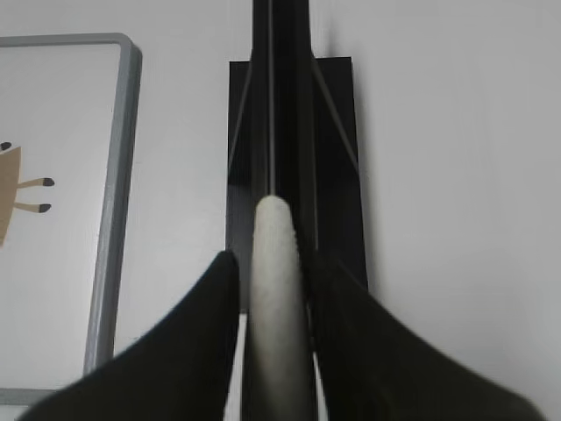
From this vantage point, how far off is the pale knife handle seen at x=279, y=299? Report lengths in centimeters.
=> Its depth is about 10 centimeters.
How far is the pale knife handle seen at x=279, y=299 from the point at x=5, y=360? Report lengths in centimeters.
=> I'd say 20 centimeters.
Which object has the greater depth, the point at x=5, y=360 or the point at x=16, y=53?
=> The point at x=16, y=53 is more distant.
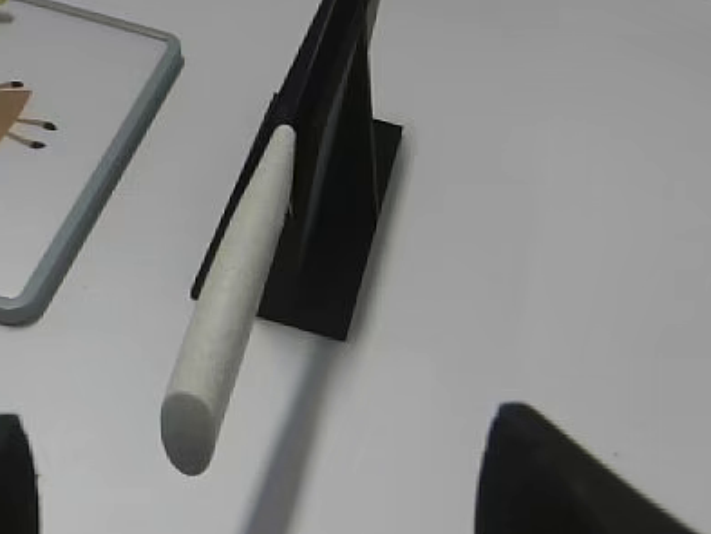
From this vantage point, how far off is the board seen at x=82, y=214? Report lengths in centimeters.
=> Its depth is about 42 centimeters.
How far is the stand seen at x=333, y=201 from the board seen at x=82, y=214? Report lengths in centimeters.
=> I'd say 13 centimeters.
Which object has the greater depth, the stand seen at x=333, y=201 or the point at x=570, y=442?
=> The stand seen at x=333, y=201 is more distant.
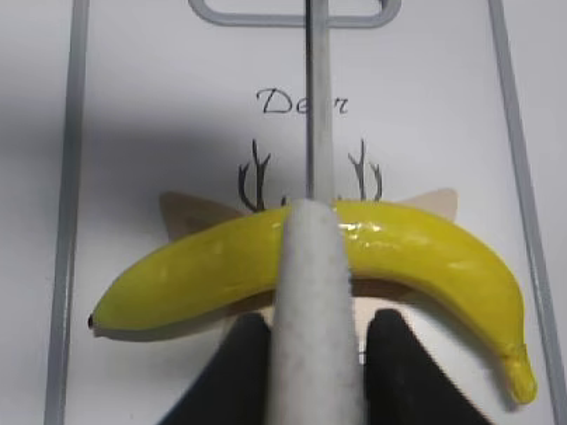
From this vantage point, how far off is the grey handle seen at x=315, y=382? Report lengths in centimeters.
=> Its depth is about 10 centimeters.
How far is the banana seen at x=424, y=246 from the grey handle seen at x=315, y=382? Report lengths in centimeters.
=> I'd say 18 centimeters.
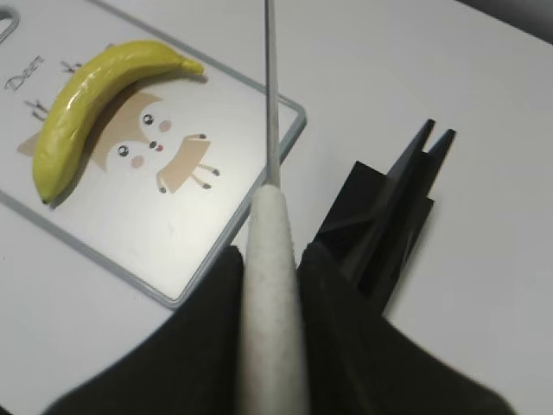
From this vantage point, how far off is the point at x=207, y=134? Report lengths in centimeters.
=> Its depth is about 39 centimeters.
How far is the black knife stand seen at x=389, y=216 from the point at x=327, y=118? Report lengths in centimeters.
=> I'd say 17 centimeters.
